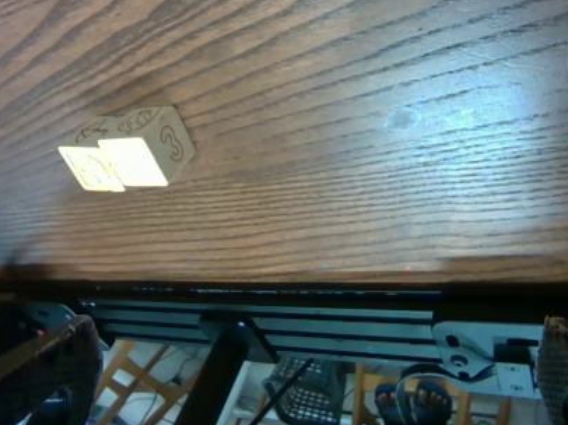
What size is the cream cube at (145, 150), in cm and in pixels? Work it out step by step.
Physical size ≈ 4.1 cm
Opposite edges: (115, 169), (184, 126)
Apparent size = √((184 − 115)² + (169 − 126)²) = 81 px
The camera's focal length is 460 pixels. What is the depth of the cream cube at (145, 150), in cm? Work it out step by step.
Depth = focal length × physical size / apparent size = 460 × 4.1 / 81 = 23.3 cm
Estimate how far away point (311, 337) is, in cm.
30.2
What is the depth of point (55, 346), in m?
0.079
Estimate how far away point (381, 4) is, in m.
0.169
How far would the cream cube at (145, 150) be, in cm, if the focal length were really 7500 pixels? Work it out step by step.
Depth = focal length × physical size / apparent size = 7500 × 4.1 / 81 = 379.6 cm
